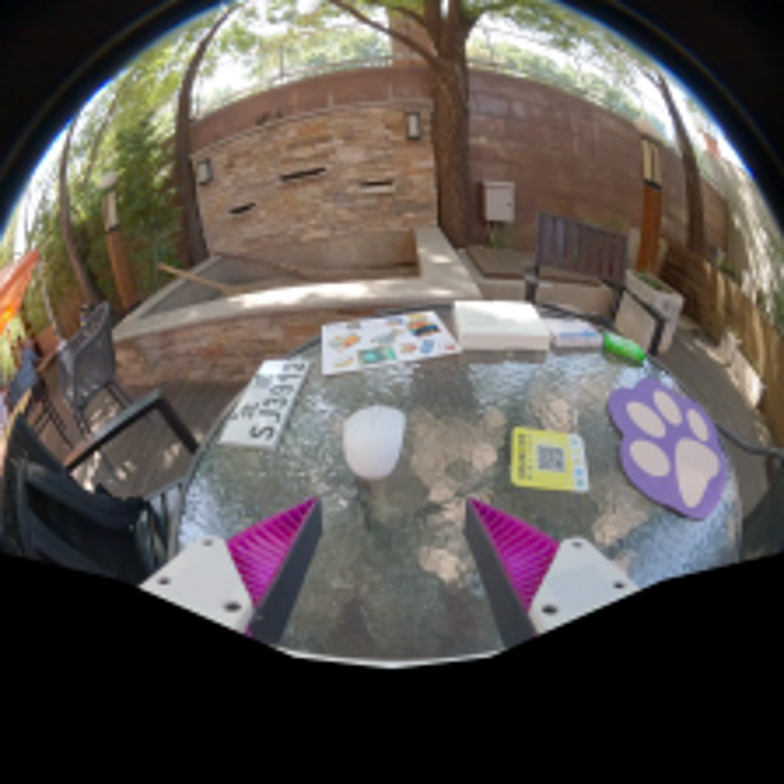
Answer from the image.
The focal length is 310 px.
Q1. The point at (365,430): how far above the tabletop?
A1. Its height is 32 millimetres.

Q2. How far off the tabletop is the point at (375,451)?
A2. It's 28 millimetres up.

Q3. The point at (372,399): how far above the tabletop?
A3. Its height is 0 millimetres.

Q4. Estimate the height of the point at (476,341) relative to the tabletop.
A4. Its height is 16 millimetres.

